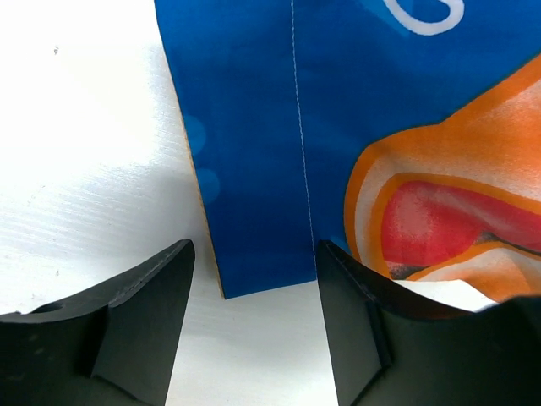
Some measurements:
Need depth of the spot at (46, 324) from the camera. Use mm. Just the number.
52
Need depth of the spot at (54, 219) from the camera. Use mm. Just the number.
137
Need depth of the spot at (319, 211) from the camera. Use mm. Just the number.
143
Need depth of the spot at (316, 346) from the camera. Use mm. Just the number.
186
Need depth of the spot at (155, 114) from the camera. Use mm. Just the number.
122
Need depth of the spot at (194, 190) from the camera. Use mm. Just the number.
137
